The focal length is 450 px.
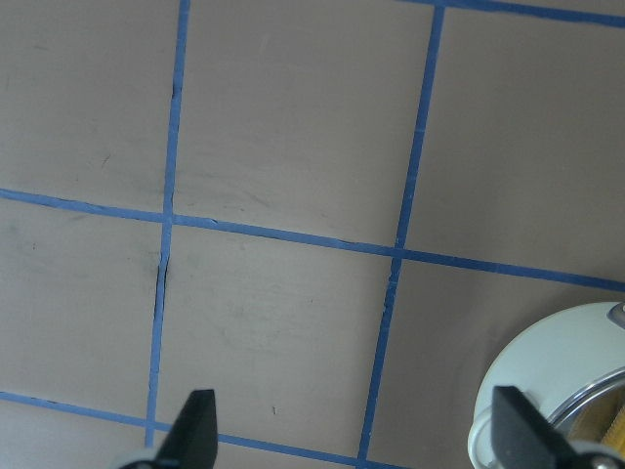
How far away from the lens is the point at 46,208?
47.6 cm

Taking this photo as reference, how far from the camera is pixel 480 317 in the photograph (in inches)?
17.84

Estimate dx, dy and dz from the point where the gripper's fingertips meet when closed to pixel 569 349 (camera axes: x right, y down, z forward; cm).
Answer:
(19.0, 3.4, 20.0)

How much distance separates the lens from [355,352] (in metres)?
0.47

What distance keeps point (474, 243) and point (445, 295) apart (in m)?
0.06

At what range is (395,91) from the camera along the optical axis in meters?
0.42

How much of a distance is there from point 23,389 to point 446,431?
47.6 centimetres

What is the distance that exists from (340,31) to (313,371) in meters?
0.34

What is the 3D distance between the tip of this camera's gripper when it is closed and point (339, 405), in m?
0.35

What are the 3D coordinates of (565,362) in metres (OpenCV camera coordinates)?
(0.193, 0.100, 0.350)

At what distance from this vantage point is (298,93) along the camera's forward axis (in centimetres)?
43.3

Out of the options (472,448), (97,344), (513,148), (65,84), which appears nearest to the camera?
(472,448)

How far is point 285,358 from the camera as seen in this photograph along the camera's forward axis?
1.573 ft

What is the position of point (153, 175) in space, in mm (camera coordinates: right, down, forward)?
(-166, -59, 459)

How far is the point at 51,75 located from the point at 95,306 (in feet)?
0.79

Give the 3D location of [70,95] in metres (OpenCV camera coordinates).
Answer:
(-0.247, -0.139, 0.453)

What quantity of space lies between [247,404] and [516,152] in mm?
377

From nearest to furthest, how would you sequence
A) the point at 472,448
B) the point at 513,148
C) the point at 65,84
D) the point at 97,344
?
the point at 472,448, the point at 513,148, the point at 65,84, the point at 97,344

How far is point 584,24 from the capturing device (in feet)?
1.31

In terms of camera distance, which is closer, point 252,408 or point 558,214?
point 558,214

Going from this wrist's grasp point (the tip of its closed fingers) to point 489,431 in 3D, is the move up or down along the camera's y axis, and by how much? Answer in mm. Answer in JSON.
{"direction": "down", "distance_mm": 102}

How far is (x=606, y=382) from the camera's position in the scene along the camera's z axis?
12.44 inches

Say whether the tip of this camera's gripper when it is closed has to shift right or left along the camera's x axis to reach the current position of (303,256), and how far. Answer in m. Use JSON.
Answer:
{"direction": "left", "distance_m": 0.026}

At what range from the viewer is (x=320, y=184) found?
44.5 centimetres

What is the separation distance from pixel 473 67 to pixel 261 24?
0.660 feet

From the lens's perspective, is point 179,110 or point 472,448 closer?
point 472,448
